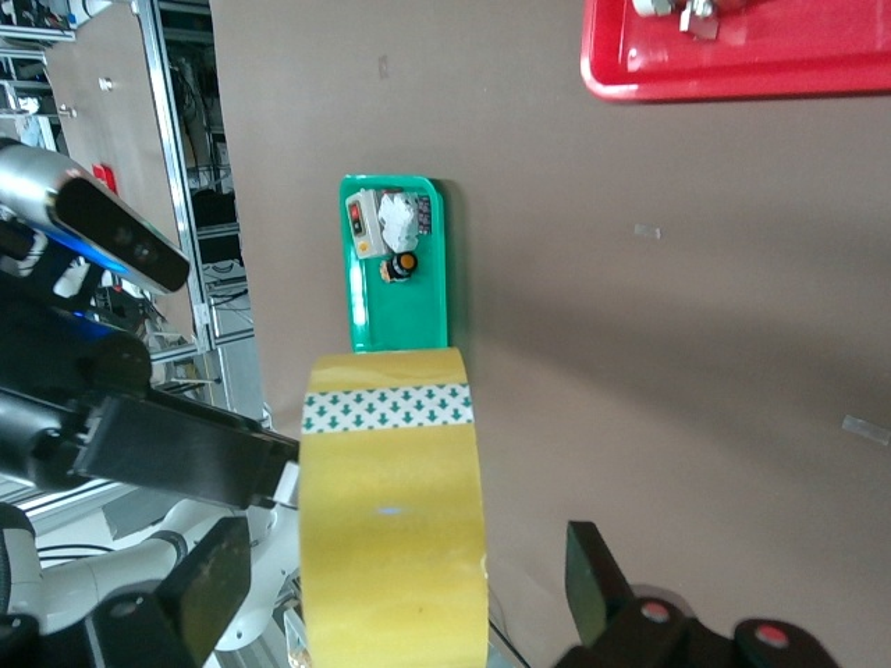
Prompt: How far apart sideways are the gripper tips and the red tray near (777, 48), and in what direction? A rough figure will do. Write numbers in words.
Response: Twenty-six centimetres right

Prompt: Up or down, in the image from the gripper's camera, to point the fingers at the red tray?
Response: Up

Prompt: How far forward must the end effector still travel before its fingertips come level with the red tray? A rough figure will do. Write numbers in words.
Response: Twenty-six centimetres

